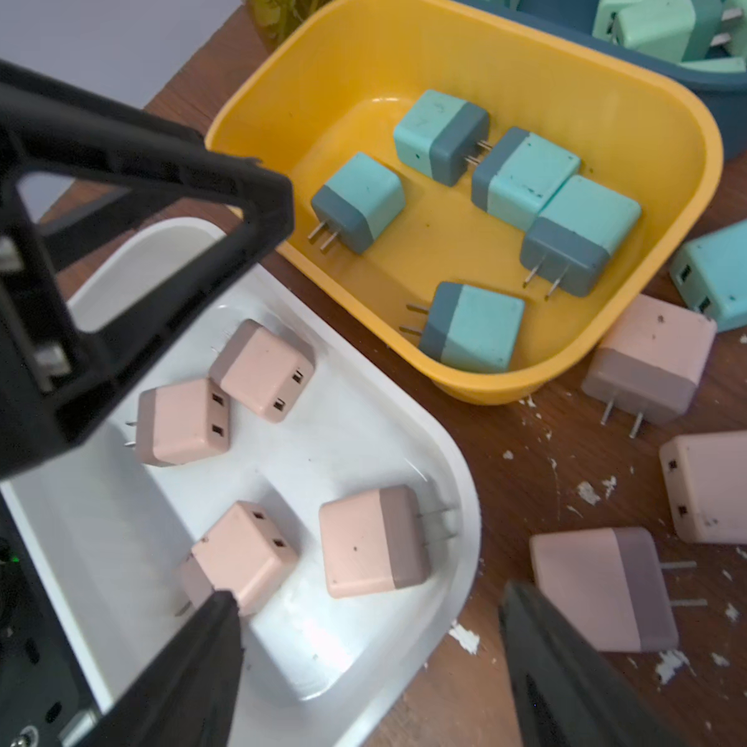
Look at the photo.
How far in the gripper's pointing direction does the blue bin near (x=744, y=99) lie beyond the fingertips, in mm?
roughly 165 mm
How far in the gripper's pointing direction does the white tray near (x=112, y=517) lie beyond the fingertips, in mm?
roughly 116 mm
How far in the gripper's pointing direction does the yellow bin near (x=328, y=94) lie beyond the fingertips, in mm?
roughly 287 mm
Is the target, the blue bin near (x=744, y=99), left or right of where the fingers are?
right
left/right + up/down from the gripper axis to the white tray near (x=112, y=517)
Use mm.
141 mm to the left / 86 mm down
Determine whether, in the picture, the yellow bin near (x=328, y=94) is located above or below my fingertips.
above
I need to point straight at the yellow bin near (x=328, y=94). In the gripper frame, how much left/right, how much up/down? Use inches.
0.9 in to the left / 4.8 in up
